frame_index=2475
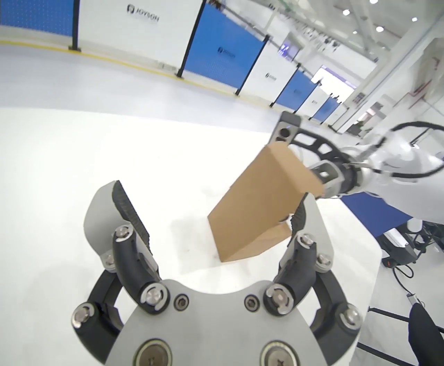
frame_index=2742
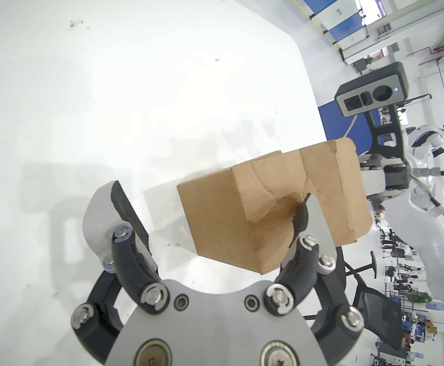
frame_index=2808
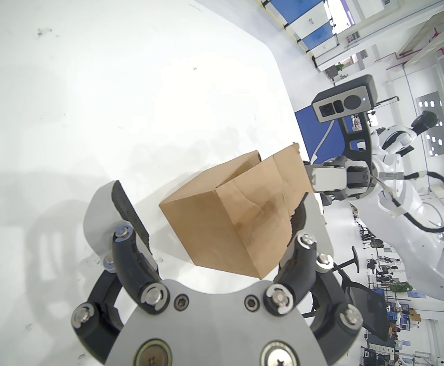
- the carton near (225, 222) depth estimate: 12 cm
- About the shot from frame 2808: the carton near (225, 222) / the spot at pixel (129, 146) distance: 12 cm
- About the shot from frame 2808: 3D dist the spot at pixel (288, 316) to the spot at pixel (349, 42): 719 cm
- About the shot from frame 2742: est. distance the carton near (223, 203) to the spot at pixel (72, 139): 13 cm
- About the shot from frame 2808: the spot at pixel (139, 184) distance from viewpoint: 16 cm
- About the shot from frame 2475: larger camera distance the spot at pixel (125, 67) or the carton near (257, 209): the spot at pixel (125, 67)
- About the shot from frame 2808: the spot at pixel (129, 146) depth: 16 cm
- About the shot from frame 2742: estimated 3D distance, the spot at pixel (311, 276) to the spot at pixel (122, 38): 25 cm
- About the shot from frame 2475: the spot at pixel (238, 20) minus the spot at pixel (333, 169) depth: 240 cm
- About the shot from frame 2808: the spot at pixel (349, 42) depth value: 437 cm
